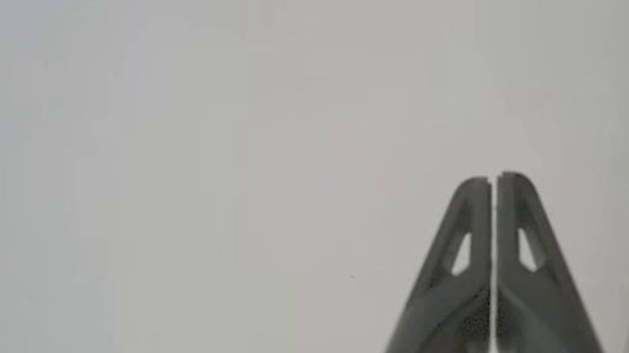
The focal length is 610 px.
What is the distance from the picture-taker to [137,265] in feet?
2.35

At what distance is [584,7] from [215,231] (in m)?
0.43

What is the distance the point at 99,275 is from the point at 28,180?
0.12 metres

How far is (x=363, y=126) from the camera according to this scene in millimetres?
592

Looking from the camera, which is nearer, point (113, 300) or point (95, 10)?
point (95, 10)

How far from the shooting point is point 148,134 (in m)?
0.64

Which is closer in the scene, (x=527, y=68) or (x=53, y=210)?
(x=527, y=68)

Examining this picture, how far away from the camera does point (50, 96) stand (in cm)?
63.0

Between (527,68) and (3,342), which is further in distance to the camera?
(3,342)

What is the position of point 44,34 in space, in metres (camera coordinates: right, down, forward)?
(-0.231, -0.127, 0.598)

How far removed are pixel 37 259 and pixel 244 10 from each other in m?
0.35

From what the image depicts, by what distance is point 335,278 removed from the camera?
2.271 ft

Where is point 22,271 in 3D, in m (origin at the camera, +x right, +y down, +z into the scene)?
(-0.289, 0.093, 0.737)

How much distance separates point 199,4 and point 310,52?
10.3 centimetres

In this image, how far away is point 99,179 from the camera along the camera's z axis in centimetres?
67.1

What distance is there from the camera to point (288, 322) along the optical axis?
73.1cm

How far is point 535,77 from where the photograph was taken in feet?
1.74

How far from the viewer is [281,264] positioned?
694 millimetres

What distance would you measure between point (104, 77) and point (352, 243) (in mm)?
283

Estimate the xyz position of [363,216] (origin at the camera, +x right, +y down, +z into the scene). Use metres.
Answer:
(0.051, 0.042, 0.645)

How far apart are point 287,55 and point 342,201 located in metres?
0.16
